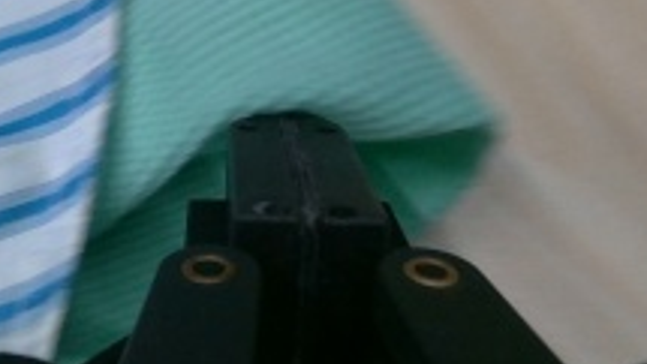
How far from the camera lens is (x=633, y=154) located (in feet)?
0.487

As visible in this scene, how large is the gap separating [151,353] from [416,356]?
0.023 m

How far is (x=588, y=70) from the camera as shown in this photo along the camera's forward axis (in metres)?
0.154

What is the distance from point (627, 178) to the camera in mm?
147

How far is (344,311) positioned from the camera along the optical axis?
0.075 metres

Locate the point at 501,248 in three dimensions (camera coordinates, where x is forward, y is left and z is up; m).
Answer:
(0.139, -0.034, -0.013)

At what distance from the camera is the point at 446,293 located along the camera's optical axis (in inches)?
2.68

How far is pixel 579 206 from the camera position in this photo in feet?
0.472

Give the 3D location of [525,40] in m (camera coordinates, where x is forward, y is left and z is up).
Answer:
(0.155, -0.045, 0.033)

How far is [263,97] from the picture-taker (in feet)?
0.306

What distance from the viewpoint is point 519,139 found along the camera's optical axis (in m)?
0.147

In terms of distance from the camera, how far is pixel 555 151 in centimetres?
14.7

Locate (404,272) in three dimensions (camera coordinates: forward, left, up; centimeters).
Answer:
(7.0, -0.8, -0.9)
